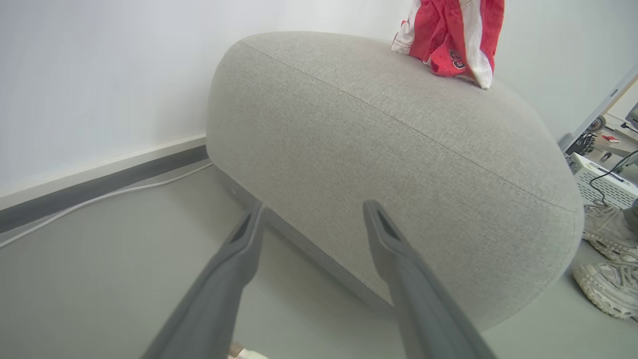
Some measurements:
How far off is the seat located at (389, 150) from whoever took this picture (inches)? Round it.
11
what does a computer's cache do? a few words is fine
keeps often-used data quick to reach
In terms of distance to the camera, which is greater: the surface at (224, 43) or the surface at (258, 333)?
surface at (224, 43)
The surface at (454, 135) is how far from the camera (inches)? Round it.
10
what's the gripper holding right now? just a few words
nothing, it's empty
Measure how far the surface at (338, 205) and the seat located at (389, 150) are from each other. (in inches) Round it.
4
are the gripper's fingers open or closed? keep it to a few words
open, spread apart
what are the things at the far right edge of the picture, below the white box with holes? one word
shoes
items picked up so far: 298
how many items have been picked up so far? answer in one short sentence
298 items have been picked up so far.
